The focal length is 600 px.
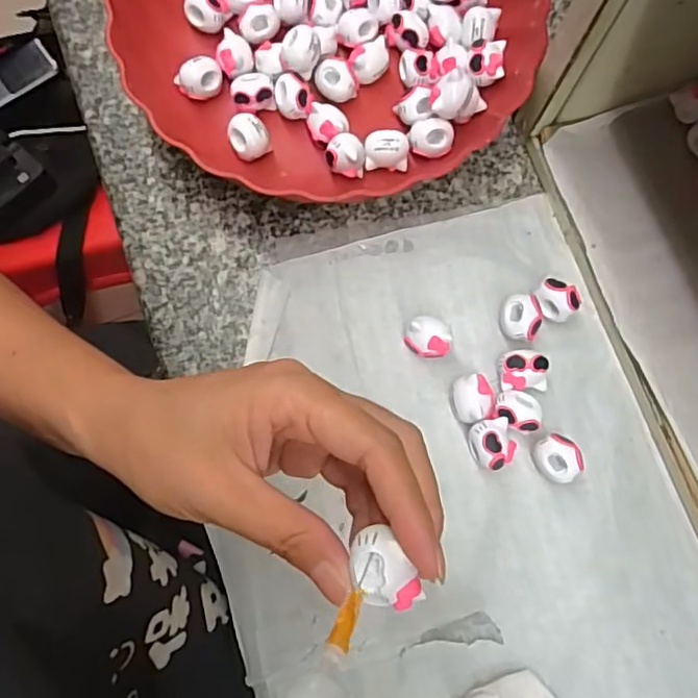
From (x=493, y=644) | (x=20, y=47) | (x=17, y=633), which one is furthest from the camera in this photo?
(x=20, y=47)

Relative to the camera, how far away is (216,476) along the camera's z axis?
7.39 inches

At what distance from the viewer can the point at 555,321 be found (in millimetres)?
337

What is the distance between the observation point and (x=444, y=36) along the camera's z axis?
36.4cm

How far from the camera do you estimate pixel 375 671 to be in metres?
0.305

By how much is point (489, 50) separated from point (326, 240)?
0.144 metres

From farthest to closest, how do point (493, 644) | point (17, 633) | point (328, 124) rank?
point (328, 124), point (493, 644), point (17, 633)

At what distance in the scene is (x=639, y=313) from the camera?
1.092 feet

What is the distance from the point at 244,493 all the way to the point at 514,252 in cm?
23.3

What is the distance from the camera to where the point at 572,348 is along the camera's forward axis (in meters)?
0.339

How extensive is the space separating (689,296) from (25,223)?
2.003 feet

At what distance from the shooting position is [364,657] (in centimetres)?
30.6

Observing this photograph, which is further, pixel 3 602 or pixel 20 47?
pixel 20 47

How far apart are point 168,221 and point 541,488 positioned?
10.31 inches

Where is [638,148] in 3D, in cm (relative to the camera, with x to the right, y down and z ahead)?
(16.9, -11.7, 35.3)

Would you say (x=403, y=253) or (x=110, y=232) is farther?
(x=110, y=232)

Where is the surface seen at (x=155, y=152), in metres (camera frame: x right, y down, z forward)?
(-0.118, -0.120, 0.370)

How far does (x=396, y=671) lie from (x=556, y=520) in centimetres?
11.4

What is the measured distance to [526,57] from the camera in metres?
0.346

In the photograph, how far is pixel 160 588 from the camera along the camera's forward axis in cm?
26.6

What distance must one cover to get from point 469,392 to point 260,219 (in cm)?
15.9

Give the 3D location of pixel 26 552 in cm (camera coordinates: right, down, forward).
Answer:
(-10.7, 6.7, 20.0)

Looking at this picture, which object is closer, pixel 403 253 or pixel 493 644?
pixel 493 644
